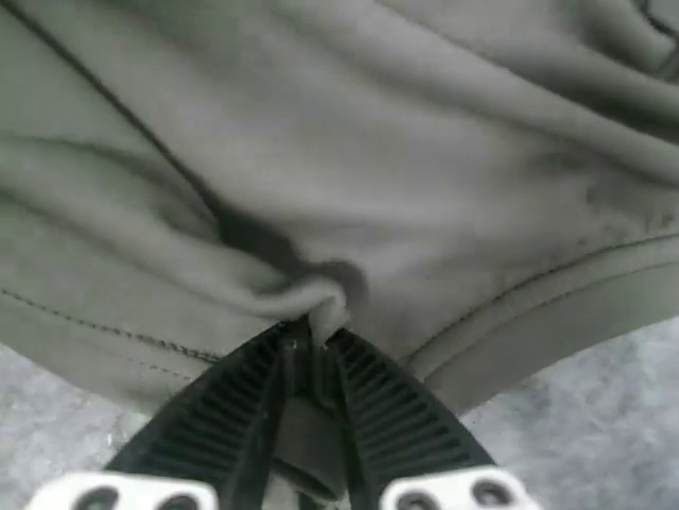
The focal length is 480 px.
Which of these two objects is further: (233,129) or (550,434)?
(550,434)

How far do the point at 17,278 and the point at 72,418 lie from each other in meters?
0.042

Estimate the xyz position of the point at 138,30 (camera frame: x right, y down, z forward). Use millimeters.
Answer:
(-50, -53, 114)

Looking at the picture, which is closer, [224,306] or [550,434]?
[224,306]

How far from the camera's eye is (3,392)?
0.426 ft

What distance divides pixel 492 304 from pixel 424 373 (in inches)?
1.05

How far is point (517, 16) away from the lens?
0.400 feet

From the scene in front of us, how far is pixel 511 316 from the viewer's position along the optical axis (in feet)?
0.431

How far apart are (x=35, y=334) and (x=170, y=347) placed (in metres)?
0.034

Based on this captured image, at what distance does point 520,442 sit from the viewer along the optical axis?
0.490 feet

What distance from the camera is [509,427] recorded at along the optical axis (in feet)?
0.485

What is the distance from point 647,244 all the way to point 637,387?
4.8 cm

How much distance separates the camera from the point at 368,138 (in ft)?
0.409

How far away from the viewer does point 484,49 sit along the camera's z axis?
4.85 inches

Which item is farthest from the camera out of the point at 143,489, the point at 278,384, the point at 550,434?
the point at 550,434

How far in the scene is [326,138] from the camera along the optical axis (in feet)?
0.405

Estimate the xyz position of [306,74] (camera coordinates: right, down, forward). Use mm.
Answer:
(-11, -46, 121)

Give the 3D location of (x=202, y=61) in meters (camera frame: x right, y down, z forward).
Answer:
(-0.036, -0.047, 0.117)

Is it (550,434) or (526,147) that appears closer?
(526,147)

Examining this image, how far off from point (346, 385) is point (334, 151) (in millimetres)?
58

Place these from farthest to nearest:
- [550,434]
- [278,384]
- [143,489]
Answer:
[550,434] > [278,384] > [143,489]

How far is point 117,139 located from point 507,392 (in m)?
0.129

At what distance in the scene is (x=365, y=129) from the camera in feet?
0.408
